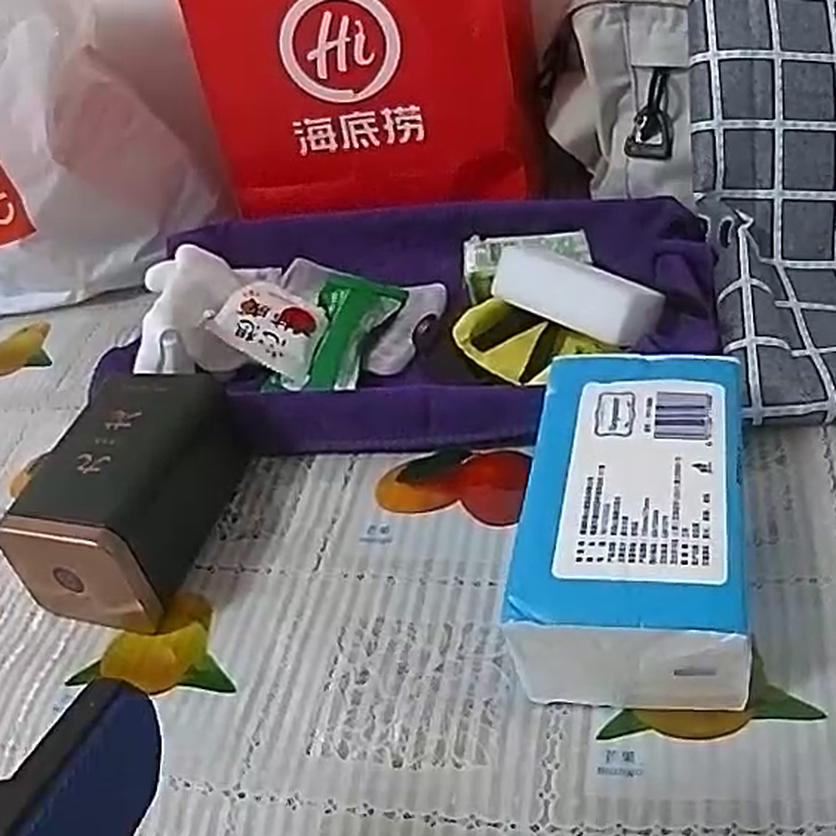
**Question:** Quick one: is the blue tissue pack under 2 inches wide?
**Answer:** No.

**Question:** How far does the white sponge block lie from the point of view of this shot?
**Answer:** Depth: 18.7 inches.

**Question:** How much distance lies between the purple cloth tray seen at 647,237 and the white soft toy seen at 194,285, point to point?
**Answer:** Around 11.4 inches, point to point.

